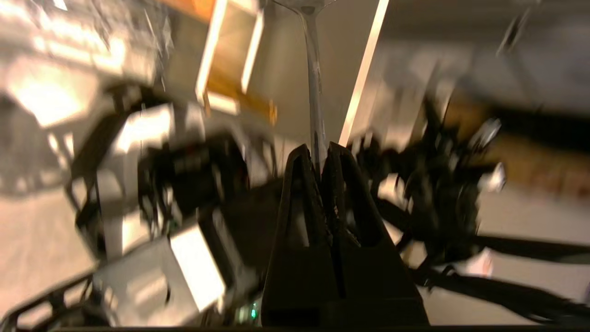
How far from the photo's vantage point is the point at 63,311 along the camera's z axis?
0.410 metres

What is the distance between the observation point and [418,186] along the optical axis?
0.561 metres

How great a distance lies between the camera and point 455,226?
0.551m

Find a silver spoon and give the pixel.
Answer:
(313, 82)

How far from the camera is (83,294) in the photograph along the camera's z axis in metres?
0.426
